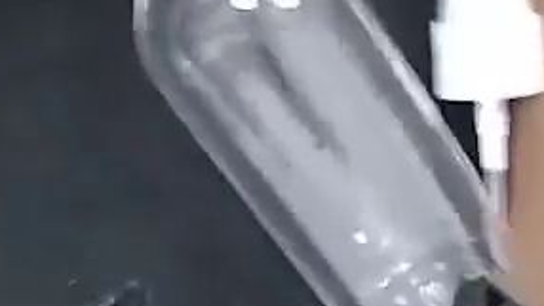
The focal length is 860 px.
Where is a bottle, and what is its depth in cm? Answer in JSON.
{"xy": [265, 50], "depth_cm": 18.3}
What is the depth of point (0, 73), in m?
0.177
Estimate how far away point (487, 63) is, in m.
0.181
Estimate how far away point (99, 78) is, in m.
0.182
